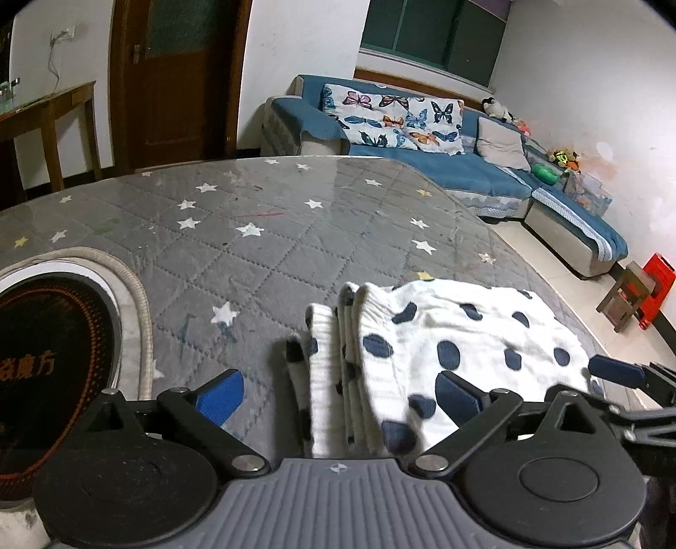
Input: Please identify which of point (296, 115) and point (522, 154) is nearest the camera.
Output: point (296, 115)
Input: Between point (274, 195) and point (296, 115), what's the distance? [meters] Roughly is fine. Leave out the unit.
Output: 1.16
Input: Which is the more faraway one, point (268, 295) or point (546, 273)?
Output: point (546, 273)
Input: Now determine: point (493, 455) or point (274, 195), which is farther from the camera?
Output: point (274, 195)
Input: Depth to point (469, 265), please. [meters] Roughly is fine. Leave out the unit.
Output: 0.34
